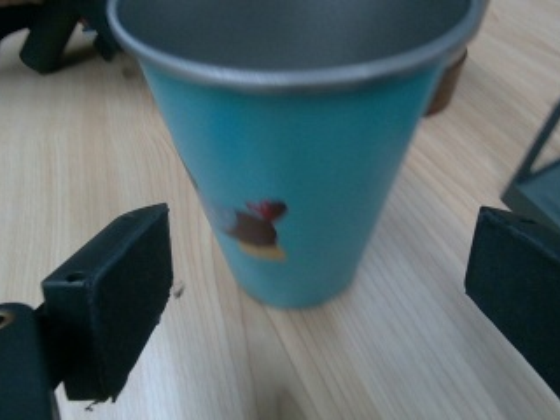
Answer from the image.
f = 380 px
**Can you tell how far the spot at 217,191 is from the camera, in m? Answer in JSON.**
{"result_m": 0.101}

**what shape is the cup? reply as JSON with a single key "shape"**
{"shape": "tapered cylinder, wider at the top"}

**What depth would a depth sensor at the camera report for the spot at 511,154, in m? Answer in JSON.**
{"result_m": 0.213}

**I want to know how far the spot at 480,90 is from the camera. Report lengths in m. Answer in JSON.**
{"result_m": 0.256}

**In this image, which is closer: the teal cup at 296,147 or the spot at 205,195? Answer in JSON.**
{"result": "teal cup at 296,147"}

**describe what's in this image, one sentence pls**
A metal-rimmed cup with a small printed picture on its side stands on a light wood-grain surface between two black gripper fingers, with some dark objects partly visible in the background.

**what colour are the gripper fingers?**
black

